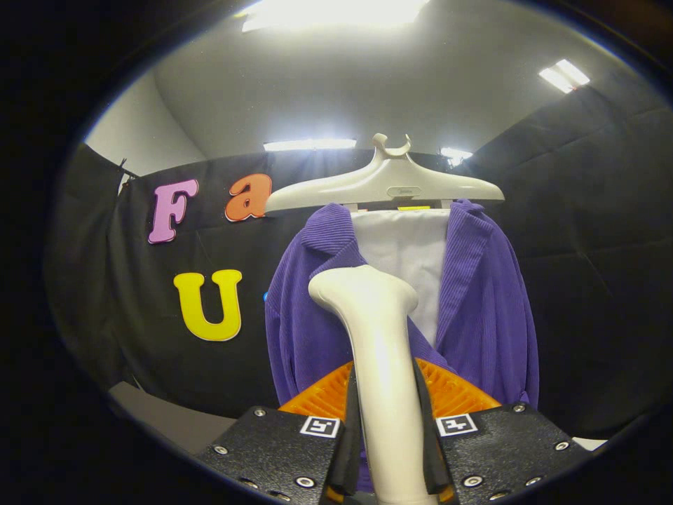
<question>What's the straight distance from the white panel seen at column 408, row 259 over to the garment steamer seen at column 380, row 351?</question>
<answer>7.5 inches.</answer>
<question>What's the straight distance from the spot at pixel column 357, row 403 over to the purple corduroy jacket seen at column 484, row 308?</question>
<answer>9.8 inches.</answer>
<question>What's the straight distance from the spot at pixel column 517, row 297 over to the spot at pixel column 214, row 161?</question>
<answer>52.7 inches.</answer>
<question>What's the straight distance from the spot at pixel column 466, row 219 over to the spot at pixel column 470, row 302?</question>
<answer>5.1 inches.</answer>
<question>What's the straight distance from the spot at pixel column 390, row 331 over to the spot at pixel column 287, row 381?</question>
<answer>8.4 inches.</answer>
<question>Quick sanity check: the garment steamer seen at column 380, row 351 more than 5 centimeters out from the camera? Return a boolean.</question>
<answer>True</answer>
